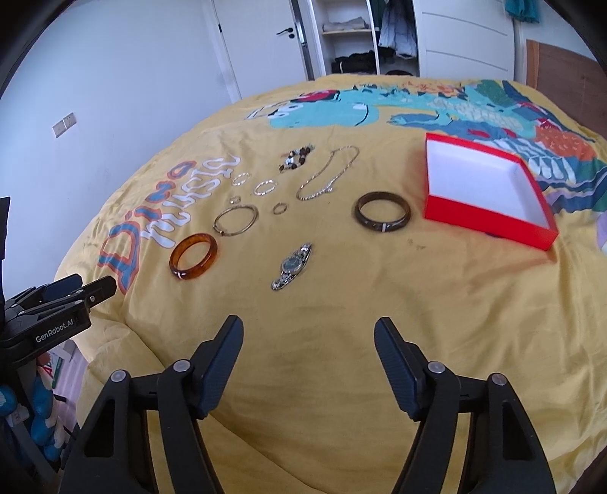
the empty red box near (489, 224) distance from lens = 0.22 m
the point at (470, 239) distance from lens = 0.23 m
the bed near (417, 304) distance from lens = 0.20 m
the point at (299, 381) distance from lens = 0.18 m
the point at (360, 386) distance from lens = 0.17 m
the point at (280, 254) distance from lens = 0.27 m
